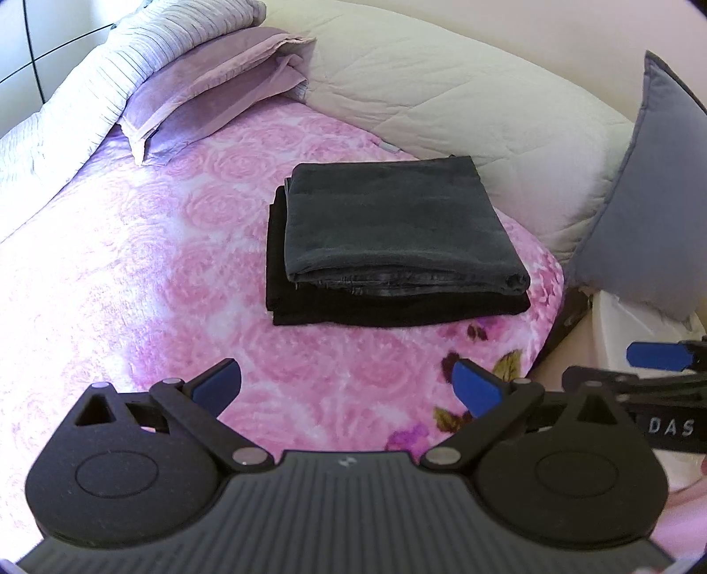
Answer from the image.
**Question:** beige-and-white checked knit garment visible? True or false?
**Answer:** False.

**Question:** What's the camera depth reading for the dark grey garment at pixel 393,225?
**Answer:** 39.7 cm.

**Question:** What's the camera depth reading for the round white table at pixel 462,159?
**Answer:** No round white table in view, so I can't say.

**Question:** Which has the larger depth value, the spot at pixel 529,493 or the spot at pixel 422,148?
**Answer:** The spot at pixel 422,148.

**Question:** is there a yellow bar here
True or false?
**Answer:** False.

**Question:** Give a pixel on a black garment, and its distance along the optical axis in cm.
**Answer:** 398,309, 37.8 cm

